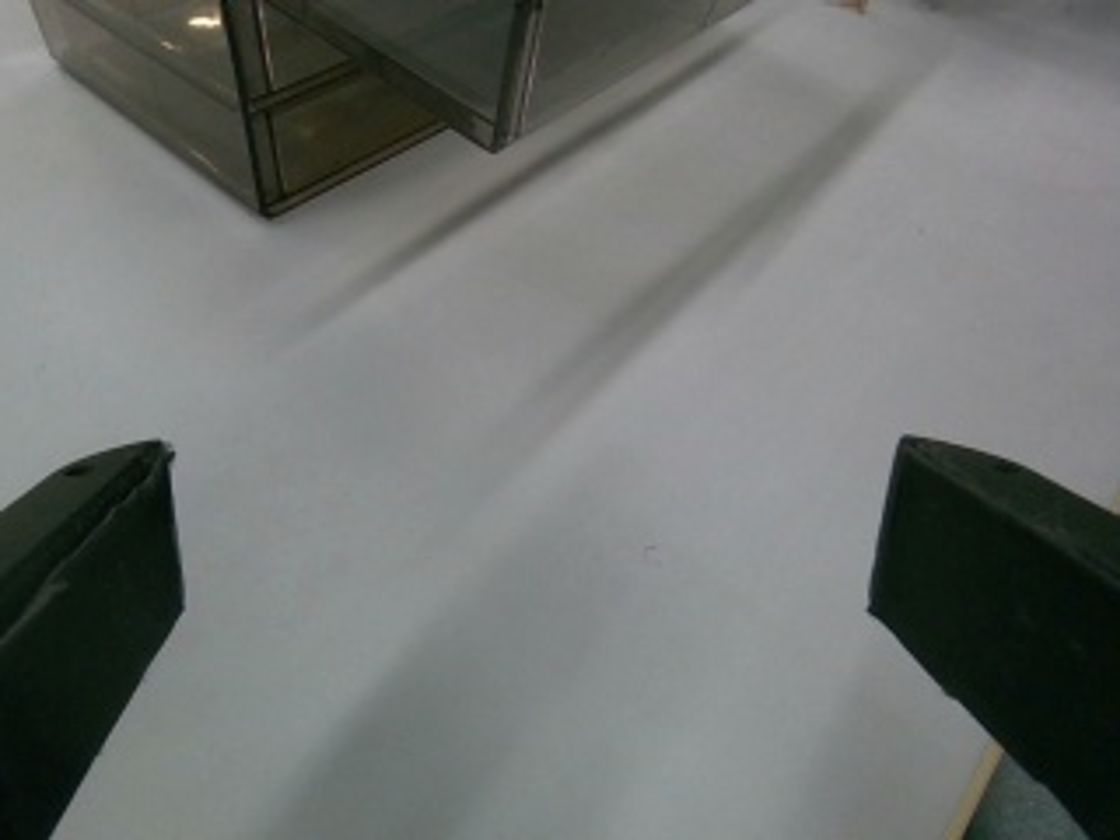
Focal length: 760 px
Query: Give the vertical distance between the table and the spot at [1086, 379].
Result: 0.0 centimeters.
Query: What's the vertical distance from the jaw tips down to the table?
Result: 5.9 centimeters.
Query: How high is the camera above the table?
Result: 15.3 centimeters.
